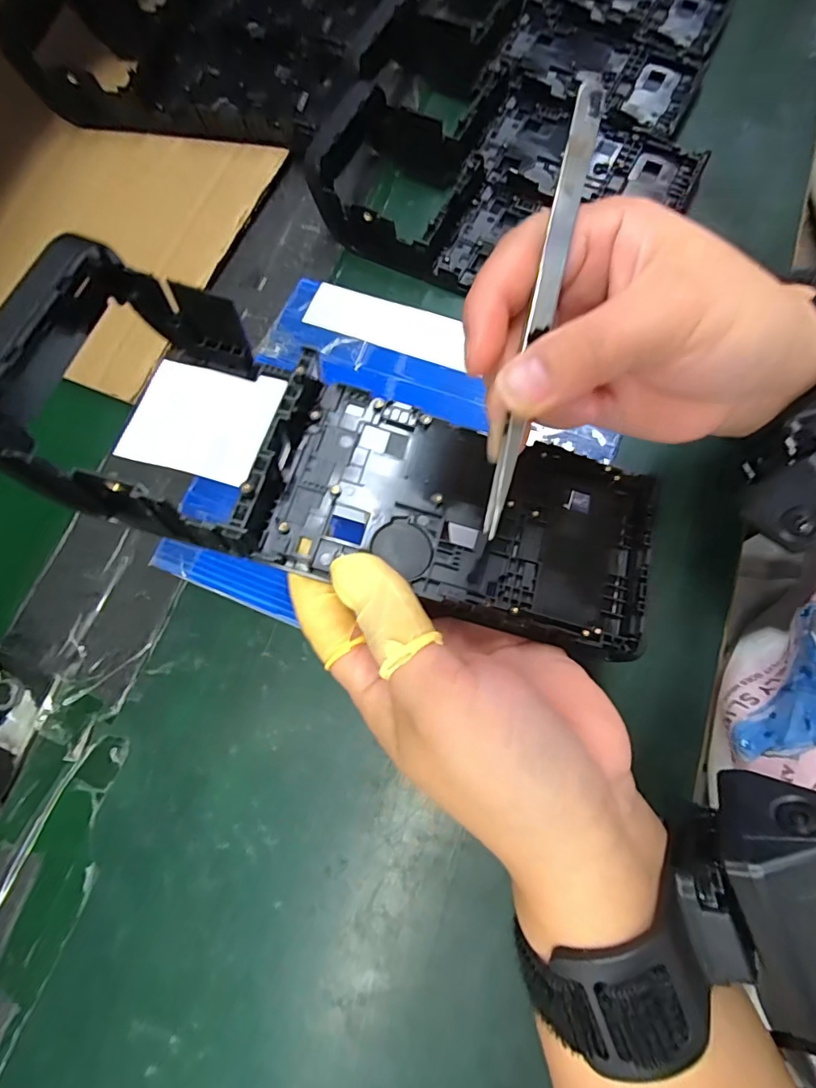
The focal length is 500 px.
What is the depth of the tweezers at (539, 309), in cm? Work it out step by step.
Edges: (596, 79), (488, 541)
Real span across the view ≈ 14.4 cm
Span in the image = √((596 − 488)² + (541 − 79)²) = 474 px
Distance = focal length × real span ÷ span in the image = 500 × 14.4 ÷ 474 = 15.2 cm
